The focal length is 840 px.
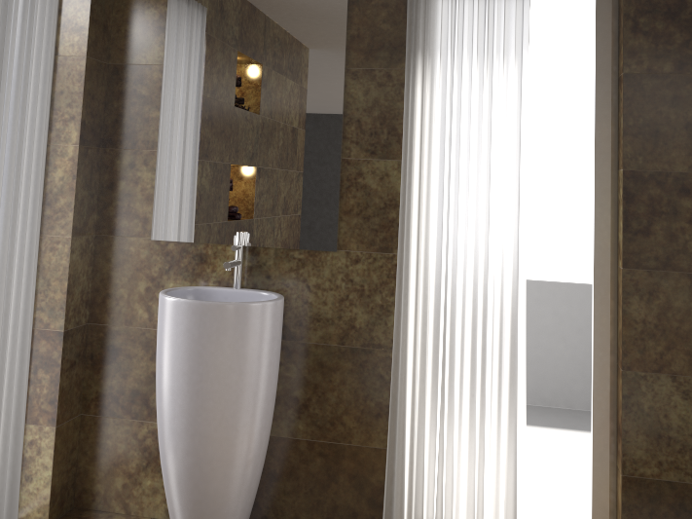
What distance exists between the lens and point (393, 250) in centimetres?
329

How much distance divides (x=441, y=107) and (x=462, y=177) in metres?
0.28

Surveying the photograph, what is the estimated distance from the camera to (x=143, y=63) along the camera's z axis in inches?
134

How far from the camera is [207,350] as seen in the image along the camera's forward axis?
9.78 ft

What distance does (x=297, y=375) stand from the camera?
134 inches

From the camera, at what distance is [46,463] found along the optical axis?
3.38 metres

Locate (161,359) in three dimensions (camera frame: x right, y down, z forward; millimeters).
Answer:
(-653, 344, 3083)

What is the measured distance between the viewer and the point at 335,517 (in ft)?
11.2

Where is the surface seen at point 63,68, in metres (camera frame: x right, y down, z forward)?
(-1.13, -0.75, 3.26)

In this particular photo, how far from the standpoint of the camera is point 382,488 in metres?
3.37

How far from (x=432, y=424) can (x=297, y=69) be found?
143 centimetres

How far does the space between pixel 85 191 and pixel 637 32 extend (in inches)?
87.9

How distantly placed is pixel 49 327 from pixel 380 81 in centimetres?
160

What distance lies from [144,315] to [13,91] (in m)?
1.12

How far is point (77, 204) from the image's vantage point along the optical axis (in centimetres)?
332

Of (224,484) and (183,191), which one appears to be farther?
(183,191)

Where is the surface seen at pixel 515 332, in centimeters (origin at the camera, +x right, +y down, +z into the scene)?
(61, 25, 319)

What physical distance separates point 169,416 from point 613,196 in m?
1.81

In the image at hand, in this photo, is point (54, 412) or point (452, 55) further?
point (54, 412)

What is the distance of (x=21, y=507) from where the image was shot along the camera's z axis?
3.41 metres

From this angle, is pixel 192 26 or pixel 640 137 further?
pixel 192 26
